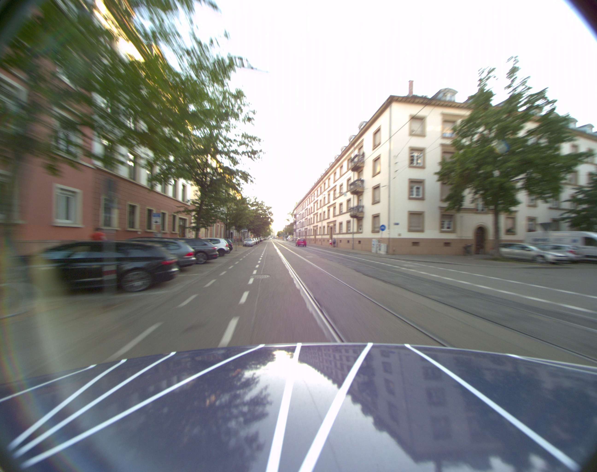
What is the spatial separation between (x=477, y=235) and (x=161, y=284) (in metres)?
27.6

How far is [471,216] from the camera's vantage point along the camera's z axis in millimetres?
21366

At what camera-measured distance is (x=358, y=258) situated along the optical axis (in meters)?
17.6

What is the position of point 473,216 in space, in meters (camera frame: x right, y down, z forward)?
(17.73, -2.28, 21.41)

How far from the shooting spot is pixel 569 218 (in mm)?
22585

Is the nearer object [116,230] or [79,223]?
[79,223]

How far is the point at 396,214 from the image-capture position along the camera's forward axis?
66.5 ft

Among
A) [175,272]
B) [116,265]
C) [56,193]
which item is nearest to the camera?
[116,265]

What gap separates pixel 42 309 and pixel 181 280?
12.8 ft

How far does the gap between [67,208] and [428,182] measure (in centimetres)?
2666

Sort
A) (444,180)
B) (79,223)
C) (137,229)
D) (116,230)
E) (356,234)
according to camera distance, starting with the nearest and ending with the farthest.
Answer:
(79,223) → (116,230) → (137,229) → (444,180) → (356,234)

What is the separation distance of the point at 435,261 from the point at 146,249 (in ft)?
57.0

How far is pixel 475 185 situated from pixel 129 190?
87.0 feet

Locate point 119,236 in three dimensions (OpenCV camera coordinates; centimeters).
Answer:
(-1159, -12, 1347)

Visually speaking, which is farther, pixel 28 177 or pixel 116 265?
pixel 28 177

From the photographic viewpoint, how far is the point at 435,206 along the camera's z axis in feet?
68.3

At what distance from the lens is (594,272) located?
492 inches

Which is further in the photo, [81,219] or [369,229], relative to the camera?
[369,229]

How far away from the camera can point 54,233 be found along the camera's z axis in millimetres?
9482

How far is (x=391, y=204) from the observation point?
20286mm

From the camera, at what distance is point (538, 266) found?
14.3m

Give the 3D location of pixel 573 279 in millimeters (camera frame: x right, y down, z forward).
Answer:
(12509, 1876, 9579)

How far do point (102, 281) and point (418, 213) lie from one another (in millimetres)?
22987
